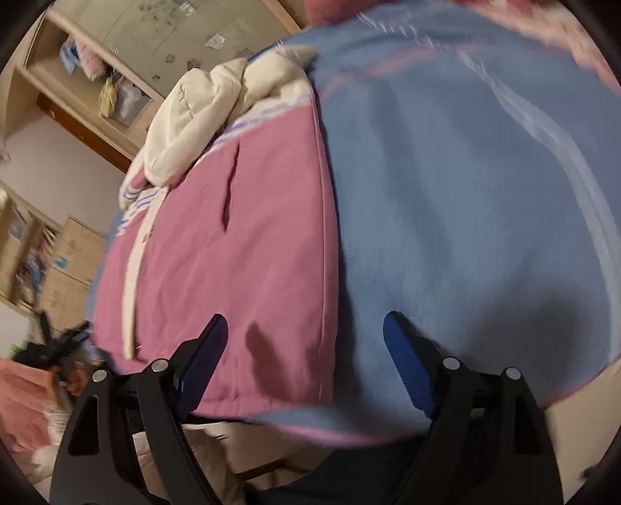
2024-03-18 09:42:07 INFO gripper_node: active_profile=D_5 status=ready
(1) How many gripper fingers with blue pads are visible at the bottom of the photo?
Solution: There are two gripper fingers with blue pads.
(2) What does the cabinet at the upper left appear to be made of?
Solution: Light-coloured wood
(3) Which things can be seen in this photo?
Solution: The photo shows a pink and cream garment, a blue bed covering, wooden furniture, part of a person and two black gripper fingers with blue pads.
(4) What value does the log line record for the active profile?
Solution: The log line records the active profile as D_5.
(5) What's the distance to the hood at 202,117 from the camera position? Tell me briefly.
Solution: Depth: 11.6 inches.
